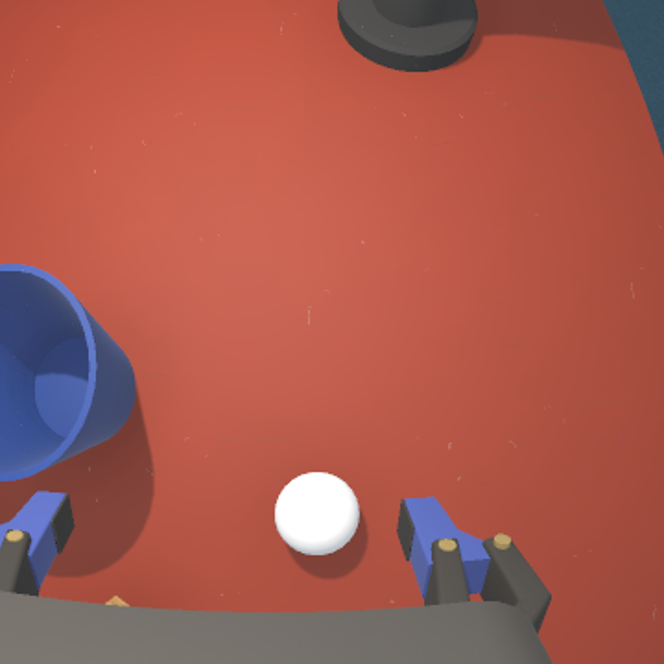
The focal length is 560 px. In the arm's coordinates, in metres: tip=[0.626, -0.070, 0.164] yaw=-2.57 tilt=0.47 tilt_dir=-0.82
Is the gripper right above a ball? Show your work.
Ball: pixel (316, 513)
Where the gripper would land: (269, 481)
Error right in the picture: about 0.024 m
Error up in the picture: about -0.011 m
Picture right, in the arm's axes = (cos(yaw), sin(yaw)) = (cos(-2.57), sin(-2.57)) = (-0.841, -0.541)
Picture up, in the arm's axes = (-sin(yaw), cos(yaw)) = (0.541, -0.841)
Move = error right * picture right + error up * picture up = 0.024 * (-0.841, -0.541) + (-0.011) * (0.541, -0.841) = (-0.026, -0.004) m
Goal = tip + move = (0.626, -0.070) + (-0.026, -0.004) = (0.600, -0.074) m
Length of the move = sqrt((-0.026)^2 + (-0.004)^2) = 0.026 m
Lined up (within 0.02 m)? 0.026 >= 0.02, so no
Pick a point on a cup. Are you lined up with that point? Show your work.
Cup: pixel (19, 375)
Where the gripper would land: (269, 481)
Error right in the picture: about -0.133 m
Error up in the picture: about 0.051 m
Picture right, in the arm's axes = (cos(yaw), sin(yaw)) = (cos(-2.57), sin(-2.57)) = (-0.841, -0.541)
Picture up, in the arm's axes = (-sin(yaw), cos(yaw)) = (0.541, -0.841)
Move = error right * picture right + error up * picture up = -0.133 * (-0.841, -0.541) + 0.051 * (0.541, -0.841) = (0.139, 0.029) m
Goal = tip + move = (0.626, -0.070) + (0.139, 0.029) = (0.765, -0.041) m
Length of the move = sqrt(0.139^2 + 0.029^2) = 0.142 m
Lined up (within 0.02 m)? 0.142 >= 0.02, so no
